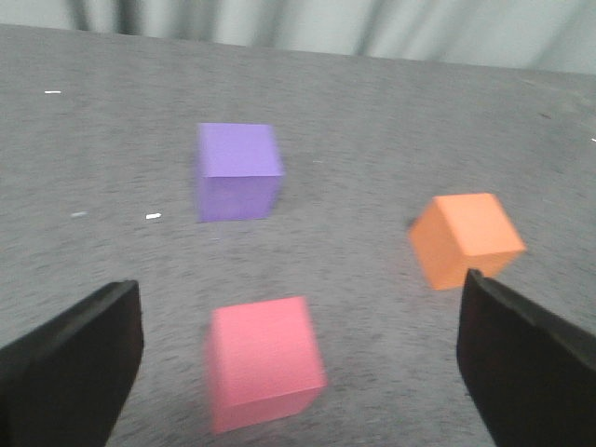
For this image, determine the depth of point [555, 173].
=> Approximately 21.9in.
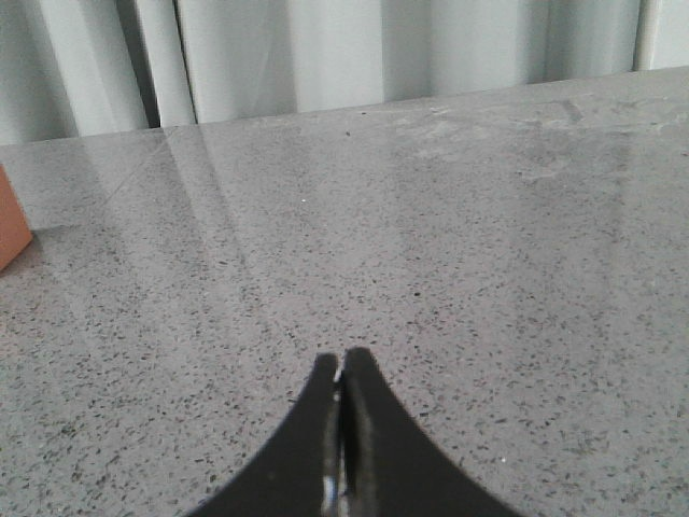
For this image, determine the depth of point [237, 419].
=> Approximately 8.4in.
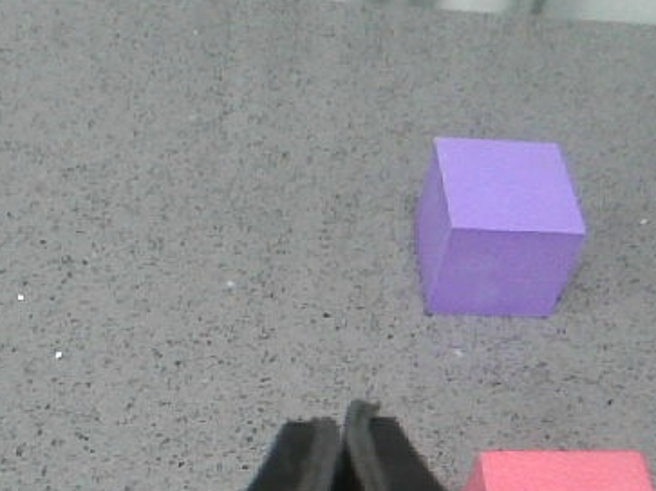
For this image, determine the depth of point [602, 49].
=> Approximately 23.5in.
